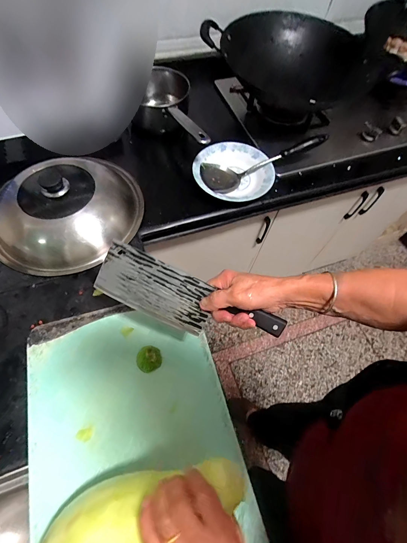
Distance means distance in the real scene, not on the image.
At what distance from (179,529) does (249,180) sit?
627 millimetres

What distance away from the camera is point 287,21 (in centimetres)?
75.7

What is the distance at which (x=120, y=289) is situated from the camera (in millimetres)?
404

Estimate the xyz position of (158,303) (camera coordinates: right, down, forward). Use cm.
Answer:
(-6.8, 4.9, 40.7)

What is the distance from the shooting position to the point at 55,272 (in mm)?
526

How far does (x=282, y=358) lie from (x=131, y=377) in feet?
3.17

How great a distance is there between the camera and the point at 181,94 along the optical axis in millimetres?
728

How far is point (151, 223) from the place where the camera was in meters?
0.59

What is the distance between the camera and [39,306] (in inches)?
19.45

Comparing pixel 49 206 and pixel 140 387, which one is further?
pixel 49 206

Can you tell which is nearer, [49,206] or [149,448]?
[149,448]

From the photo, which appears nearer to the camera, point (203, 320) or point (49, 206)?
point (203, 320)

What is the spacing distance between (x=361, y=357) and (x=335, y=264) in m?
0.47

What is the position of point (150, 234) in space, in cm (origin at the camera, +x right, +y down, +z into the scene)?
(-11.7, -8.3, 59.2)

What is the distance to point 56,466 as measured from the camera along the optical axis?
0.39m

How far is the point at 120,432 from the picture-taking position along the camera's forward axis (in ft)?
1.34

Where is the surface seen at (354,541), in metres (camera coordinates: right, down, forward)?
(0.154, 0.274, 0.271)

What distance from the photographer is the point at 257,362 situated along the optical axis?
1.23 m

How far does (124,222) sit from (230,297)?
0.38 m

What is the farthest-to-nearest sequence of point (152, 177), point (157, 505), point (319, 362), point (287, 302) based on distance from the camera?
point (319, 362) → point (152, 177) → point (287, 302) → point (157, 505)

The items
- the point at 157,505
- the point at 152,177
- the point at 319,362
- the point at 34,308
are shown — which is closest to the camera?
the point at 157,505

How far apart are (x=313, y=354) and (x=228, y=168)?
3.258 feet

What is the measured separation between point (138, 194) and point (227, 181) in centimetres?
21.4
